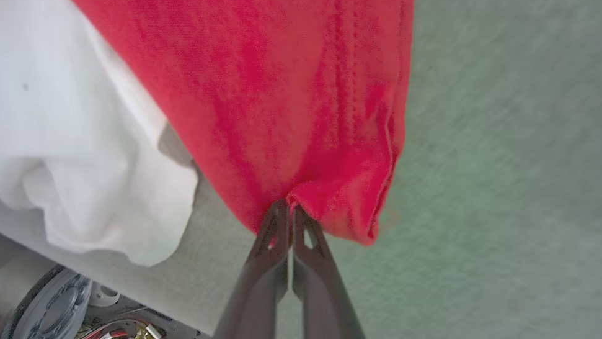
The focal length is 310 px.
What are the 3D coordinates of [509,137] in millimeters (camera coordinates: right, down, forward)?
(77, -12, 115)

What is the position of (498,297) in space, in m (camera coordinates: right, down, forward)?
(0.089, 0.058, 0.138)

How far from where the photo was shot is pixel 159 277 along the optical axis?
162mm

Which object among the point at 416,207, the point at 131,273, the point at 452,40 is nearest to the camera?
the point at 452,40

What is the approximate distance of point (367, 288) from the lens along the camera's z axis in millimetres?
143

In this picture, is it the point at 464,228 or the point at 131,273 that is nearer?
the point at 464,228

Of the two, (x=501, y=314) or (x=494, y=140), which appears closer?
(x=494, y=140)

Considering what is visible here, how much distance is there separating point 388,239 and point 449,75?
0.227ft

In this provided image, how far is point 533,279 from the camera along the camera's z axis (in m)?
0.134

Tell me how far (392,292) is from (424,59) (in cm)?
10.2

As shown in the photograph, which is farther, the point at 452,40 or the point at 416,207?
the point at 416,207

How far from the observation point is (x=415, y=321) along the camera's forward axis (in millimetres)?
147

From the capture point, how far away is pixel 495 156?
0.118 meters

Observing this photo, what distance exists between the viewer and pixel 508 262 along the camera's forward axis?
0.132m

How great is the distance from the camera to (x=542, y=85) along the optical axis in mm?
107

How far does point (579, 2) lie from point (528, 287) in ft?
0.369

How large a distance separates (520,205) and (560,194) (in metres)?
0.015

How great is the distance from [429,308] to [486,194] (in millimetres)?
61

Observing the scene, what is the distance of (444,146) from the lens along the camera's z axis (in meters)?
0.118

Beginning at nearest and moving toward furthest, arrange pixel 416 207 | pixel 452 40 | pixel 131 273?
pixel 452 40
pixel 416 207
pixel 131 273

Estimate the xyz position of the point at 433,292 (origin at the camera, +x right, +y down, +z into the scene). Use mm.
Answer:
(61, 57, 140)

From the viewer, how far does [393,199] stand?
0.128 metres

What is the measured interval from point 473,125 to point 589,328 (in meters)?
0.119
